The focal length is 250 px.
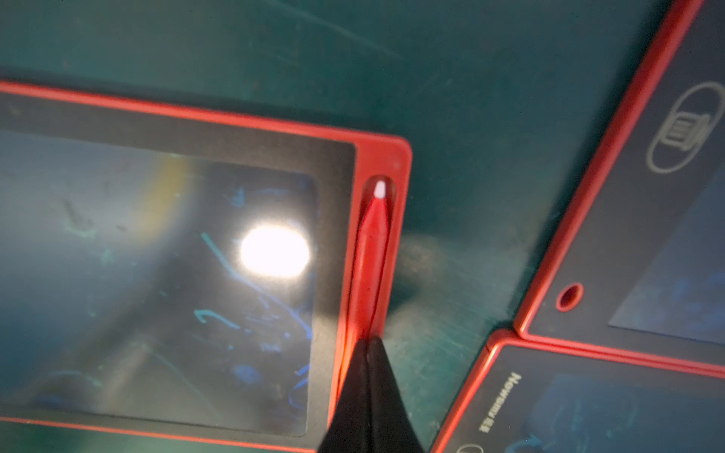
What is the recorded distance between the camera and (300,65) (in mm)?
65

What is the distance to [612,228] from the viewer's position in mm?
77

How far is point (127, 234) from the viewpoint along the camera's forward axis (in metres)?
0.082

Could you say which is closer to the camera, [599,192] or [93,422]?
[599,192]

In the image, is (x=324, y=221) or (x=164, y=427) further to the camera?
(x=164, y=427)

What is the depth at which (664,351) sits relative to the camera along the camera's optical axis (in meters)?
0.097

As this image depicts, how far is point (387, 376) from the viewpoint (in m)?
0.079

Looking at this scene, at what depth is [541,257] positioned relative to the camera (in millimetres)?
85

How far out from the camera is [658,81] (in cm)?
6.2

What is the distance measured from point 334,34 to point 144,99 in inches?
2.08

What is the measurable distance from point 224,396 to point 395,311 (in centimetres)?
8.4

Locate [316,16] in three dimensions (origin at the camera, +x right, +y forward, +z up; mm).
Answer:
(-11, 61, 44)

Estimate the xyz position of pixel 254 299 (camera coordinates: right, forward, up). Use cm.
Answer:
(-3.8, 8.9, -2.8)

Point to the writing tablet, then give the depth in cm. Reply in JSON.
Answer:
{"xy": [401, 156], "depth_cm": 7.0}

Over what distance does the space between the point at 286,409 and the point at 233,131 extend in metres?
0.109

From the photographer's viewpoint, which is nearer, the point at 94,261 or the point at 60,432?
the point at 94,261

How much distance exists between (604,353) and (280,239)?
0.418 ft

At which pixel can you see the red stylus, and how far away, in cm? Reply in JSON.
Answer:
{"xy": [373, 251], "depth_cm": 7.8}

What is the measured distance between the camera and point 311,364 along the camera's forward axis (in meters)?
0.100
